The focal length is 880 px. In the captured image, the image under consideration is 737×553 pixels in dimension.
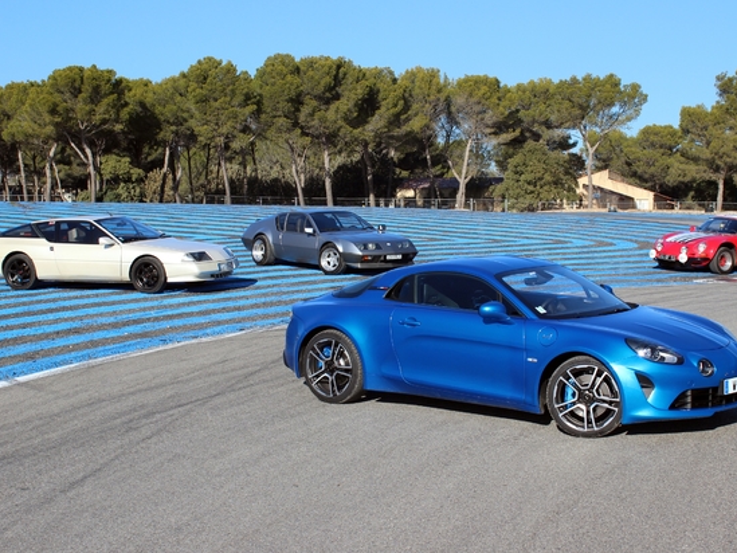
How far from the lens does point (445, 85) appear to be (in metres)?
70.6

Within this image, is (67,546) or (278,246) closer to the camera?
(67,546)

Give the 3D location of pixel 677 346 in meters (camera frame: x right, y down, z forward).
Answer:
(2.13, 0.49, 5.97)

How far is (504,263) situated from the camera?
7192mm

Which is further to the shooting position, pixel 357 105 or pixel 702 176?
pixel 702 176

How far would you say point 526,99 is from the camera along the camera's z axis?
71.8 metres

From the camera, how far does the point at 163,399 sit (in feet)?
25.7

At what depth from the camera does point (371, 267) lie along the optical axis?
17498 millimetres

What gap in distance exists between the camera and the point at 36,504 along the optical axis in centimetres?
521

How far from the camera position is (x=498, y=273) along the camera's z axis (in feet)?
22.7

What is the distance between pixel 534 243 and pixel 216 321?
614 inches

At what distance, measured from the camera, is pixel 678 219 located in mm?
43886

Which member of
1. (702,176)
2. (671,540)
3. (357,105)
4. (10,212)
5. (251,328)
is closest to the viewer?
(671,540)

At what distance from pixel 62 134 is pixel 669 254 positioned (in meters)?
49.8

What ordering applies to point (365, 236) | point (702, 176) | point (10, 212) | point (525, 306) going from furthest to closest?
point (702, 176), point (10, 212), point (365, 236), point (525, 306)

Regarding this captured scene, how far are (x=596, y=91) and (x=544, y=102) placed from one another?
4425mm

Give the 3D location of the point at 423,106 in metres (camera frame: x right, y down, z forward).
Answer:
(4.38, -13.51, 69.47)

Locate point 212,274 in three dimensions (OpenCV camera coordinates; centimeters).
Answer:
(-261, -4, 1488)

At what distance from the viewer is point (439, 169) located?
7840 cm

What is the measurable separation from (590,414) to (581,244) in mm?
20844

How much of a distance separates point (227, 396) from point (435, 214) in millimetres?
33835

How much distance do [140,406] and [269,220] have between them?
12163 mm

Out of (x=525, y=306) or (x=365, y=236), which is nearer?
(x=525, y=306)
